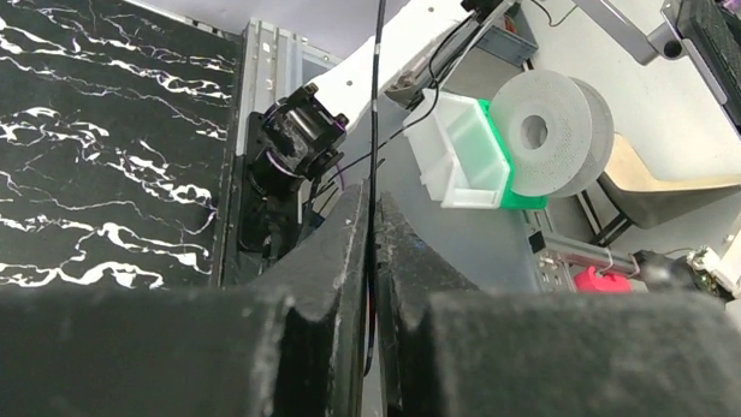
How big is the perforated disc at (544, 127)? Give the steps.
Actual size ≈ 18.7 cm
Edges: (529, 72), (561, 187)
Size in the image = √((561 - 529)² + (187 - 72)²) = 119 px
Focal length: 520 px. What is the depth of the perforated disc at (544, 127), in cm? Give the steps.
Distance from the camera = focal length · actual size / size in the image = 520 · 18.7 / 119 = 81.7 cm
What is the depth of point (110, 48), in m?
0.627
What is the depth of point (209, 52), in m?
0.718
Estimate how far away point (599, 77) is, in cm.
272.8
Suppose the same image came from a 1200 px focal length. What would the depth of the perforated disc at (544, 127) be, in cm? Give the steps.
Distance from the camera = focal length · actual size / size in the image = 1200 · 18.7 / 119 = 188.6 cm
